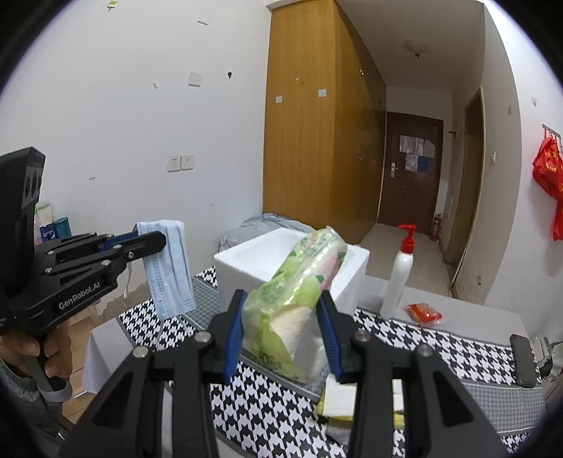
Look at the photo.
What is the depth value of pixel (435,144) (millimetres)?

approx. 2642 millimetres

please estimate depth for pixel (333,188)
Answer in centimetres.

approx. 147.4 centimetres

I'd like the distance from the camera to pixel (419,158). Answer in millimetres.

approx. 2885 millimetres

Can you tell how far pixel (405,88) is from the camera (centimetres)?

approx. 257.3 centimetres

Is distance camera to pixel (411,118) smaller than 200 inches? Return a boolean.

true

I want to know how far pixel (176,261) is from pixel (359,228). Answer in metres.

approx. 2.567 metres

